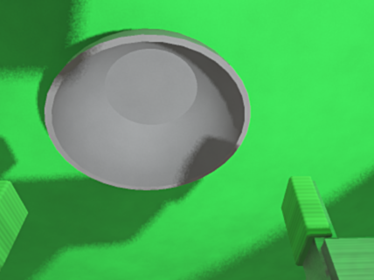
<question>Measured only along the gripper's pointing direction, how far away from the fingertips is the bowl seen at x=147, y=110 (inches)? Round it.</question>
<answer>around 3in</answer>
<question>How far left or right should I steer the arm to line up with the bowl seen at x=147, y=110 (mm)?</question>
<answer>13mm left</answer>
